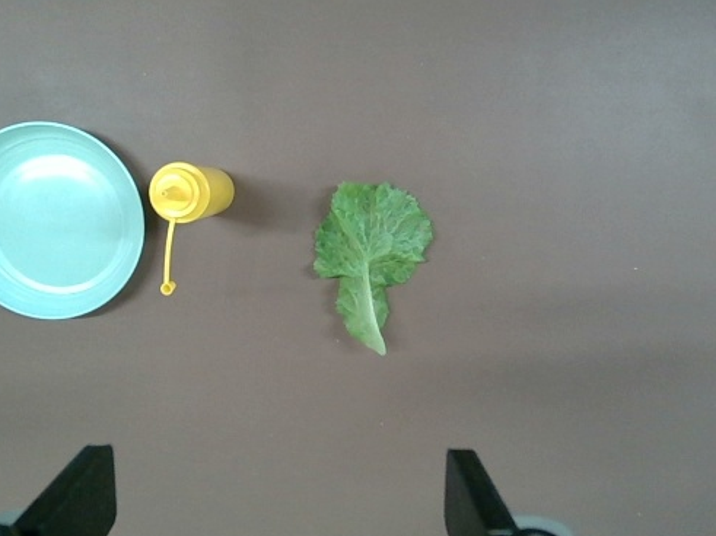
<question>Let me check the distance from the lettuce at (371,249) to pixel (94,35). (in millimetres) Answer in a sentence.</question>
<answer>As the crow flies, the lettuce at (371,249) to pixel (94,35) is 350 mm.</answer>
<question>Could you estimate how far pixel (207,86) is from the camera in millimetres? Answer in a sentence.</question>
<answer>The distance from the camera to pixel (207,86) comes out to 553 mm.</answer>
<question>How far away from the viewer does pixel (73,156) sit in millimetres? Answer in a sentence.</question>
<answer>From the viewpoint of this photo, pixel (73,156) is 547 mm away.</answer>
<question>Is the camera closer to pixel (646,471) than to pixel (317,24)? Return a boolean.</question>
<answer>false</answer>
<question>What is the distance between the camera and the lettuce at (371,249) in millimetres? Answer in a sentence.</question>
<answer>The lettuce at (371,249) is at a depth of 568 mm.</answer>
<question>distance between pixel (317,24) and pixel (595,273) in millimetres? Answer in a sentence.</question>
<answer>Taking depth into account, pixel (317,24) and pixel (595,273) are 384 mm apart.</answer>
